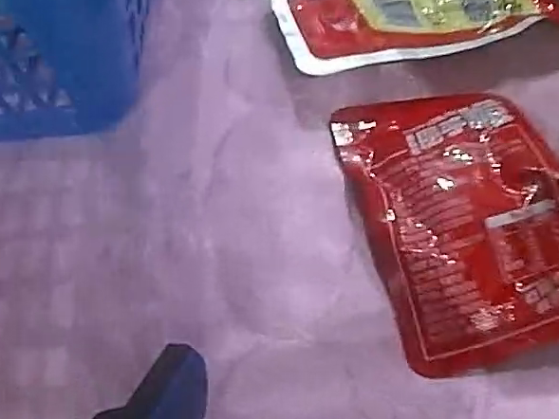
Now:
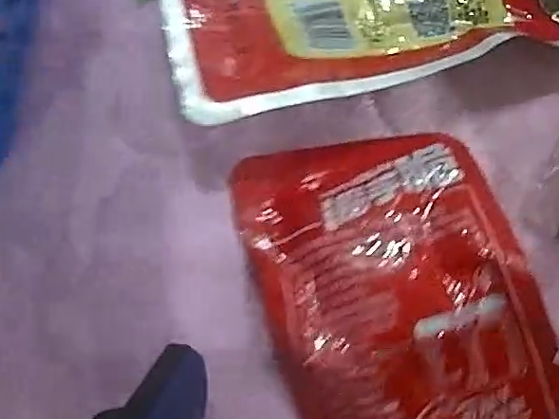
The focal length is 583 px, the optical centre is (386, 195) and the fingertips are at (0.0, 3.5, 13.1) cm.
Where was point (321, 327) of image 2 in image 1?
[409, 226]
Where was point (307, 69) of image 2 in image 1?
[386, 39]
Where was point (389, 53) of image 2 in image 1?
[448, 31]
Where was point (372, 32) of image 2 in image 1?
[433, 17]
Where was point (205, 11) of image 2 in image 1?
out of view
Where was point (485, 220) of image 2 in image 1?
[534, 147]
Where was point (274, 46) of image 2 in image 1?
[359, 23]
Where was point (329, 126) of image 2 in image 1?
[405, 84]
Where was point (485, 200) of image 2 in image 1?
[532, 135]
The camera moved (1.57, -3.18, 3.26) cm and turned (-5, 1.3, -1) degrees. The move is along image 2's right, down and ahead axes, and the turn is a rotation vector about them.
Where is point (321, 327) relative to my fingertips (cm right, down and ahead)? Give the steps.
Same point in image 1: (409, 226)
Lens distortion: small
Without the rotation = (409, 226) rotated by (5, -1.3, 1) degrees = (396, 175)
Shift in y = 175 - 327 = -152 px
Pixels from centre = 175 - 195 = -20 px
Depth = (focal length * move down - pixels from centre * move ahead) / shift = (583 * (-3.18) - (-20) * 3.26) / (-152) = (-1853.94 - (-65.2)) / (-152) = -1788.74 / (-152) = 11.8 cm
Right of the camera = (x - centre x) * depth / focal length = (321 - 386) * 11.8 / 583 = -1.3 cm
Down from the camera = (y - centre y) * depth / focal length = (327 - 195) * 11.8 / 583 = 2.7 cm
From the fingertips = (right, down, depth) - fingertips = (-1.3, 2.7, 11.8) - (0.0, 3.5, 13.1) = (-1.3, -0.8, -1.3) cm
Between the fingers? maybe
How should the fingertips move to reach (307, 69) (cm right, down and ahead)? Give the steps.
Same point in image 1: (386, 39)
Lens distortion: small
Without the rotation = (386, 39) rotated by (5, -1.3, 1) degrees = (376, -17)
Shift in y = -17 - 69 = -86 px
Pixels from centre = -17 - 195 = -212 px
Depth = (focal length * move down - pixels from centre * move ahead) / shift = (583 * (-3.18) - (-212) * 3.26) / (-86) = (-1853.94 - (-691.12)) / (-86) = -1162.82 / (-86) = 13.5 cm
Right of the camera = (x - centre x) * depth / focal length = (307 - 386) * 13.5 / 583 = -1.8 cm
Down from the camera = (y - centre y) * depth / focal length = (69 - 195) * 13.5 / 583 = -2.9 cm
From the fingertips = (right, down, depth) - fingertips = (-1.8, -2.9, 13.5) - (0.0, 3.5, 13.1) = (-1.8, -6.4, 0.4) cm
Between the fingers? no
